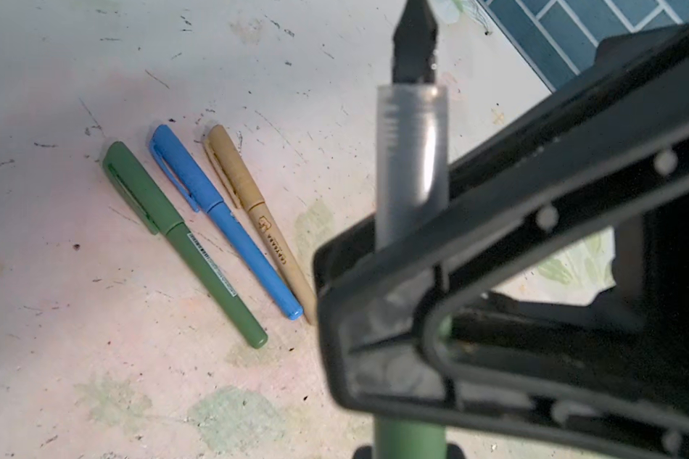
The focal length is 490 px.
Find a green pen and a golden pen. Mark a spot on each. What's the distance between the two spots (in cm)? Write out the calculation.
Green pen: at (135, 184), depth ≈ 27.5 cm
Golden pen: at (227, 163), depth ≈ 30.9 cm
Offset in the image plane ≈ 4.1 cm
Depth offset = 30.9 − 27.5 = 3.4 cm
Distance = √(offset in the image plane² + depth offset²) = √(4.1² + 3.4²) = 5.3 cm
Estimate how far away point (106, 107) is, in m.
0.294
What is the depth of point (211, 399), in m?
0.254
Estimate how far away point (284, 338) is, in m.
0.288
